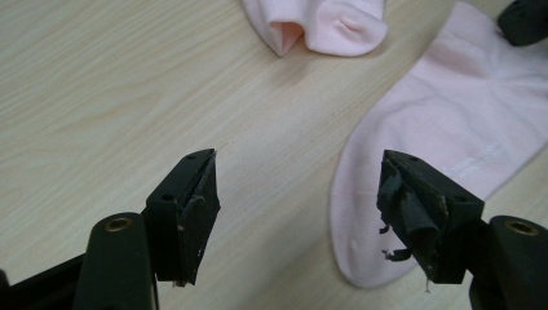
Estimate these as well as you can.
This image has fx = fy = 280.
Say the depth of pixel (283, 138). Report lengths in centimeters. Looks like 16 centimeters.
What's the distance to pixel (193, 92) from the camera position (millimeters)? Somewhere near 181 millimeters.
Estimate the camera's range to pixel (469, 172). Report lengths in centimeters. It's about 15 centimeters away.
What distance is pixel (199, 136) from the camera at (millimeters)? Roughly 167 millimeters from the viewpoint.
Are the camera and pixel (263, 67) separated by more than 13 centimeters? Yep
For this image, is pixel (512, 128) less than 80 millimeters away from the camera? Nope
